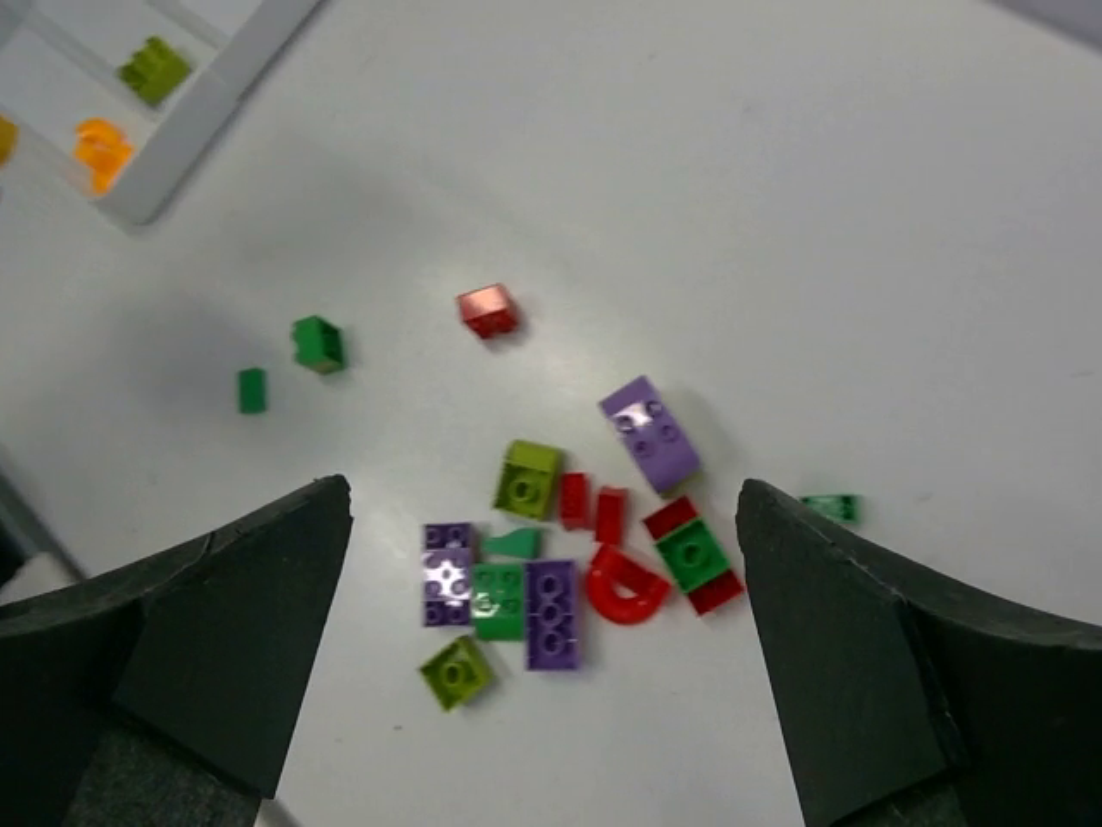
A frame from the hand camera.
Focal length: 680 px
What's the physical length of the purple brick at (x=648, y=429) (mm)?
60 mm
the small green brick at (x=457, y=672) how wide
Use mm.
36 mm
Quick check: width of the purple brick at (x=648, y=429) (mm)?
29 mm
